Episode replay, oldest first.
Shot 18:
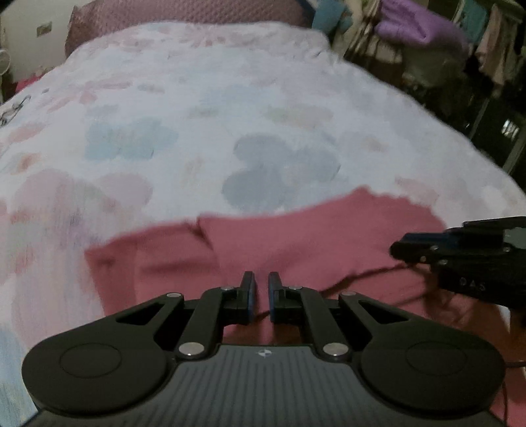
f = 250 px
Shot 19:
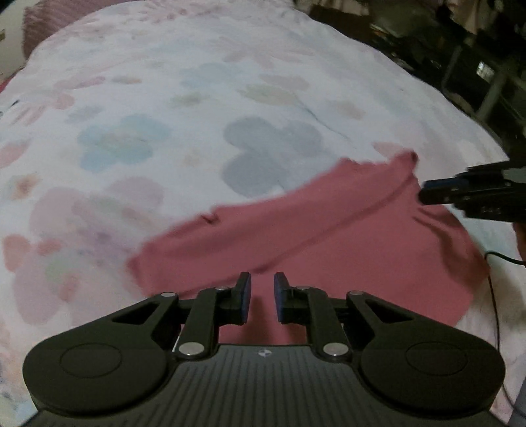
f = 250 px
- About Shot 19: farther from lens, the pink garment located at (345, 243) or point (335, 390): The pink garment located at (345, 243).
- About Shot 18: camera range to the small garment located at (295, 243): 195 mm.
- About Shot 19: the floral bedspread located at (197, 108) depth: 378 mm.
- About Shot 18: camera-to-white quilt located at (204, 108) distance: 414 mm.
